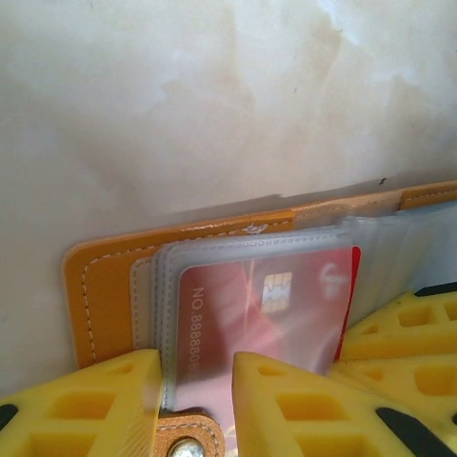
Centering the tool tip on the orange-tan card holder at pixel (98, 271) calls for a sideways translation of 2.1 centimetres to the left.
